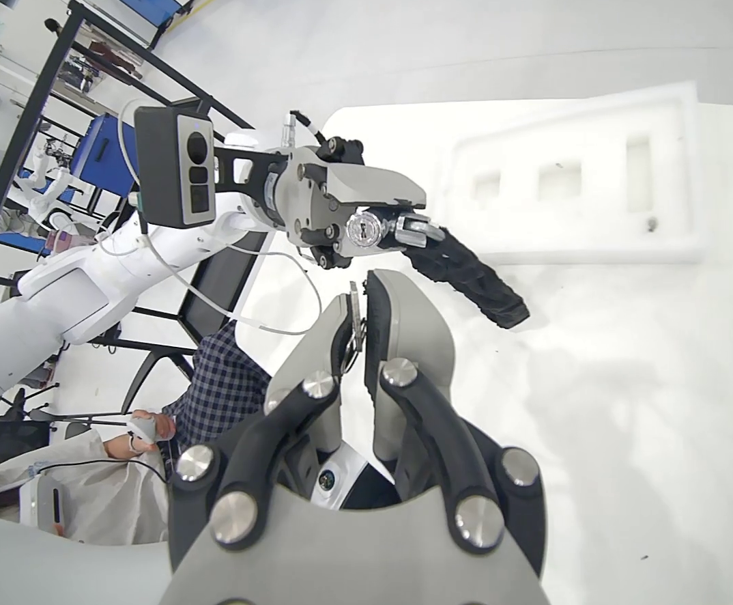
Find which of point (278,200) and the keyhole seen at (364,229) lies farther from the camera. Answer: Point (278,200).
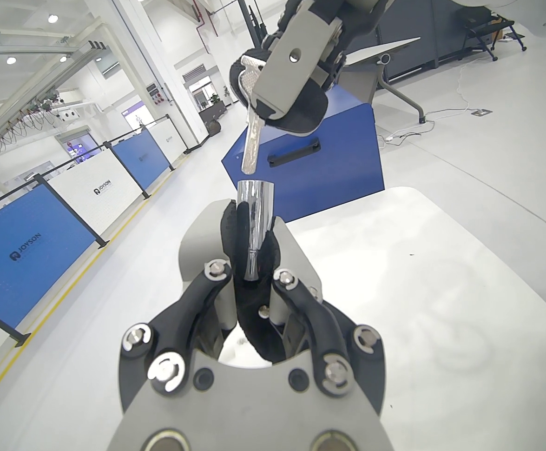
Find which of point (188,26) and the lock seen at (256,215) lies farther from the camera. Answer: Point (188,26).
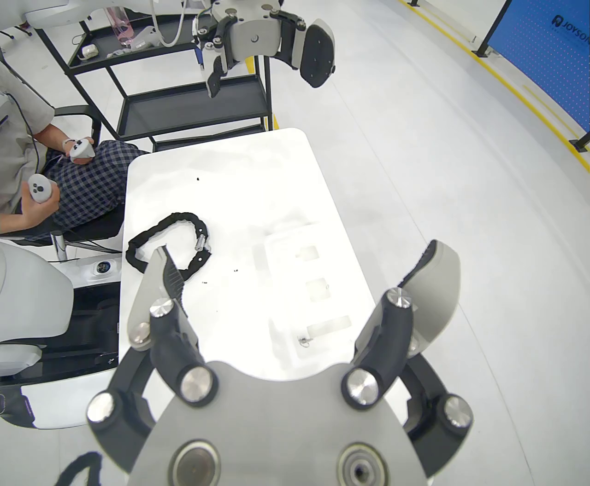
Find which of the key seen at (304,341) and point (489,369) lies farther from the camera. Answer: Point (489,369).
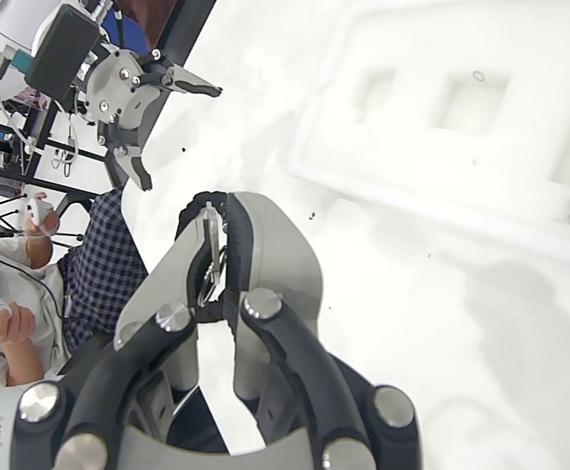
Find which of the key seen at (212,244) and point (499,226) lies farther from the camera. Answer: Point (499,226).
